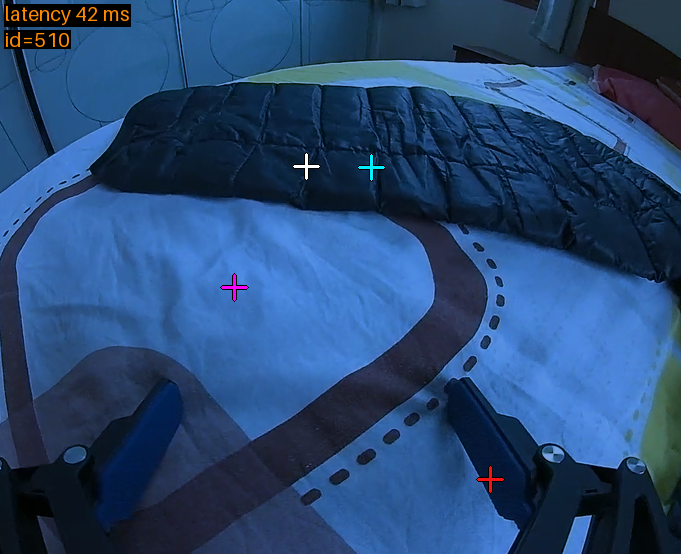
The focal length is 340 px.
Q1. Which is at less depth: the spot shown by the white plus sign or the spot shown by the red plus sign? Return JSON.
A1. {"answer": "spot shown by the red plus sign"}

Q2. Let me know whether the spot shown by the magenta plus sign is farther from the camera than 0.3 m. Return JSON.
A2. {"answer": false}

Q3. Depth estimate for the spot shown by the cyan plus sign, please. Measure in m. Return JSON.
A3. {"answer_m": 0.191}

